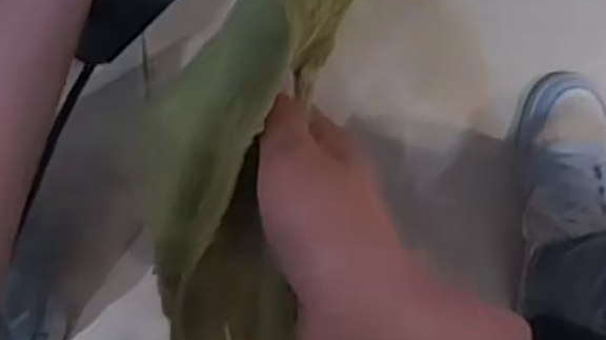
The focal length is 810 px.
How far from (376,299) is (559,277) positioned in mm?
349

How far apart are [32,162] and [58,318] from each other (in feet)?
1.545

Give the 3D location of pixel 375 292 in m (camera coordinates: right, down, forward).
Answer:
(0.024, 0.040, 0.268)

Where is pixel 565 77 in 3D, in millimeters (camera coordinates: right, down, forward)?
(247, -87, 749)

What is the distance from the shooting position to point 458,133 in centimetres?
77.3

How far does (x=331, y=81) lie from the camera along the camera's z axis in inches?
32.09

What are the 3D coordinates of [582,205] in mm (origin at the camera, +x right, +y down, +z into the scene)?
(233, 30, 666)

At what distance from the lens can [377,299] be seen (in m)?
0.268

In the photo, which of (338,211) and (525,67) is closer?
(338,211)

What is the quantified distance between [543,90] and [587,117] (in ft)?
0.156

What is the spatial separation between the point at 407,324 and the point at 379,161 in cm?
54.9

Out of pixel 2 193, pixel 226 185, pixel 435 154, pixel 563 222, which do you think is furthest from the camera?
pixel 435 154

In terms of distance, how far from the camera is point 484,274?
0.777 m

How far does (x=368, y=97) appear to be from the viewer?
801mm

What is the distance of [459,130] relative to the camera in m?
0.773

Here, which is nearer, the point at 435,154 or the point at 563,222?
the point at 563,222

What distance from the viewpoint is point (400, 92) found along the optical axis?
784 millimetres

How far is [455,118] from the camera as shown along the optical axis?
30.43 inches

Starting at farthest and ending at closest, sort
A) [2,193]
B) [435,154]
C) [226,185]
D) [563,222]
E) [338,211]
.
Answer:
1. [435,154]
2. [563,222]
3. [2,193]
4. [226,185]
5. [338,211]

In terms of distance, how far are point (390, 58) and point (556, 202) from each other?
0.218 metres

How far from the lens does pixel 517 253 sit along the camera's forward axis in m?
0.777

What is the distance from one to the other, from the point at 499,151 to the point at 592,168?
3.94 inches

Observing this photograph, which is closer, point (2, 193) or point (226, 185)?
point (226, 185)
